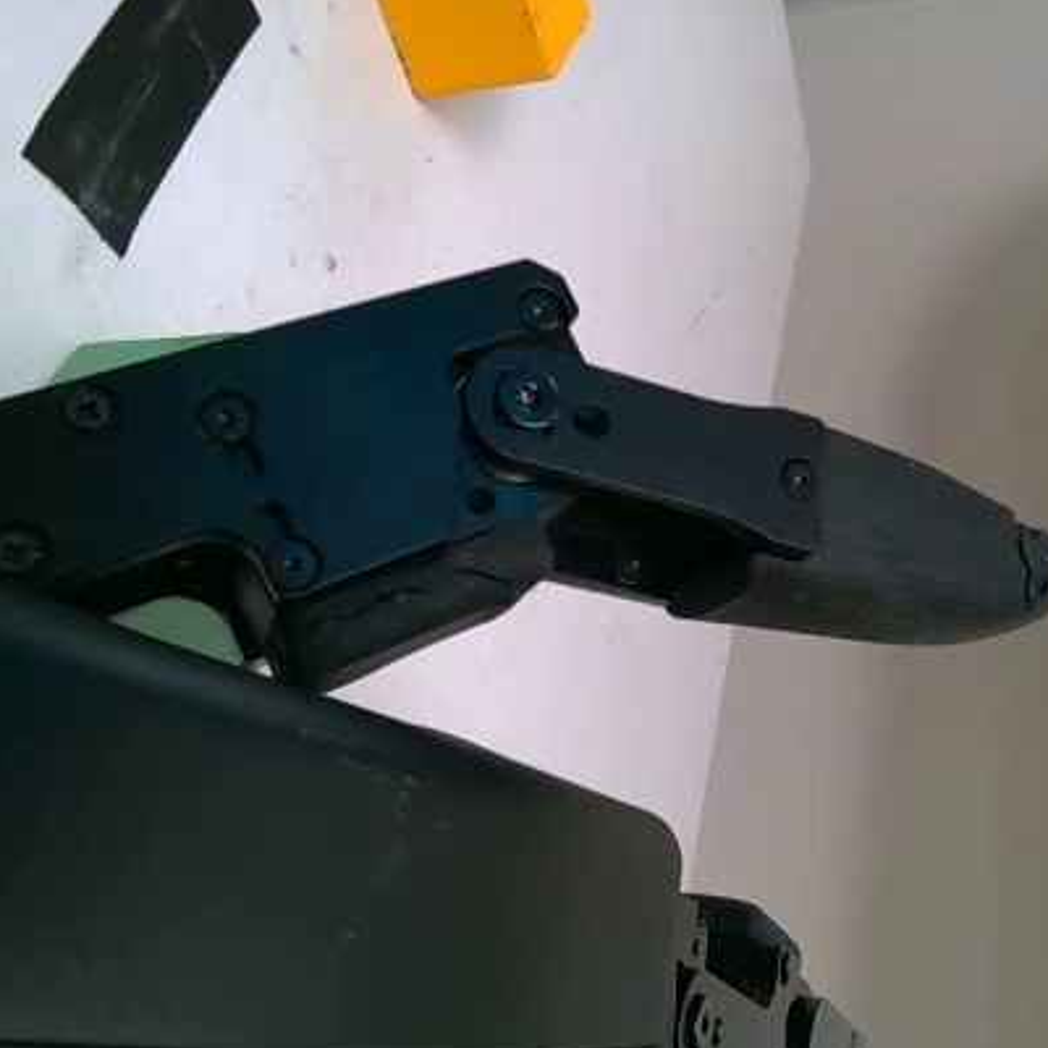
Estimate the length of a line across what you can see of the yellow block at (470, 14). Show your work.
True span ≈ 6.8 cm
Edge pixels: (383, 14), (588, 14)
Span in pixels = 588 - 383 = 205 px
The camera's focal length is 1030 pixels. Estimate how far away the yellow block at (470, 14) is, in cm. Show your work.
Depth = focal length * true span / span in pixels = 1030 * 6.8 / 205 = 34.2 cm
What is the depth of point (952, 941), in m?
0.86
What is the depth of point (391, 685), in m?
0.33
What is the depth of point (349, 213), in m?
0.31
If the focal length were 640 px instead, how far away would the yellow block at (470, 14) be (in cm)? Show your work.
Depth = focal length * true span / span in pixels = 640 * 6.8 / 205 = 21.2 cm
